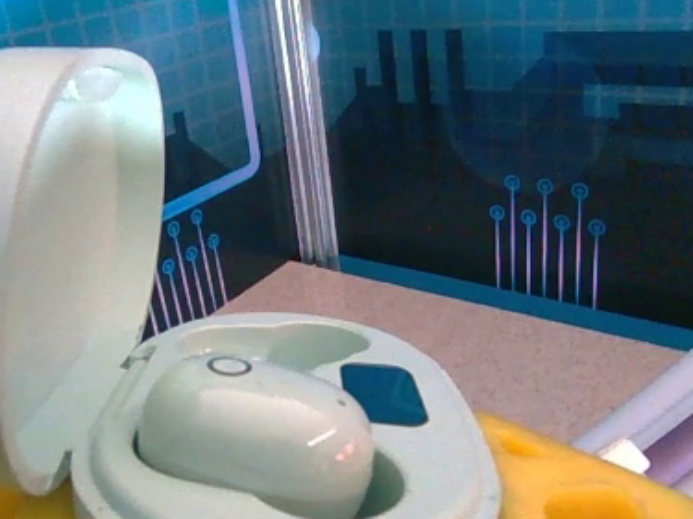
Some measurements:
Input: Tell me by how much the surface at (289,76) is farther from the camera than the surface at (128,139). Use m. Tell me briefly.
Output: Around 0.794 meters, I think.
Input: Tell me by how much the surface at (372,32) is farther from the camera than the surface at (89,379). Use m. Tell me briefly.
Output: Around 0.747 meters, I think.
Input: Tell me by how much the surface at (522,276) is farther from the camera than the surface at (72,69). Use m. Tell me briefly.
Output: Around 0.802 meters, I think.
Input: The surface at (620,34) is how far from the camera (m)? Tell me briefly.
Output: About 0.681 meters from the camera.
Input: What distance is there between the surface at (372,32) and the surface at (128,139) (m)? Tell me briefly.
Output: approx 0.781 meters
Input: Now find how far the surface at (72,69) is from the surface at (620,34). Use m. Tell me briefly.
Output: Approximately 0.712 meters.
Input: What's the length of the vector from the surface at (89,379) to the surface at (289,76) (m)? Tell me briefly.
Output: Around 0.839 meters.
